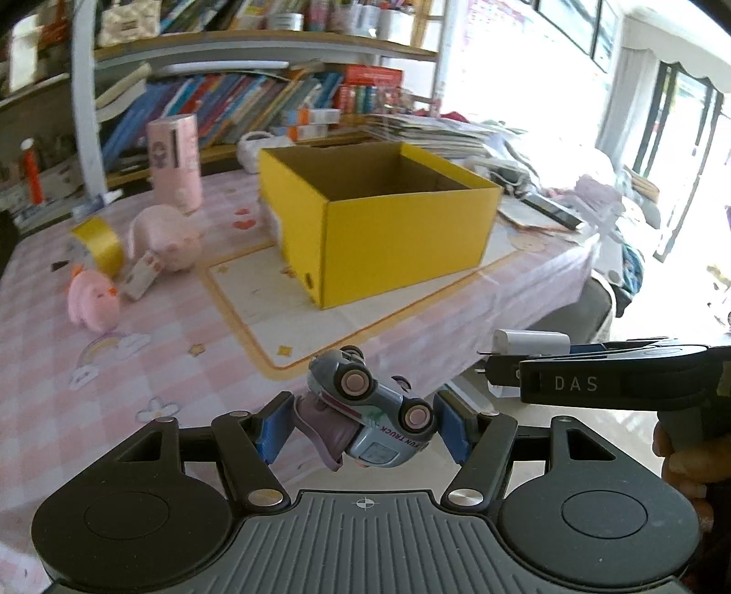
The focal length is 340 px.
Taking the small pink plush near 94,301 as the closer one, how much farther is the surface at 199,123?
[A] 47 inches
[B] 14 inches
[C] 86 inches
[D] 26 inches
[B] 14 inches
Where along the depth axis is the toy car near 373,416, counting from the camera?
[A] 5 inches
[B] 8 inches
[A] 5 inches
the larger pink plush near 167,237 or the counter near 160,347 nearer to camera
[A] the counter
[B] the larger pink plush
[A] the counter
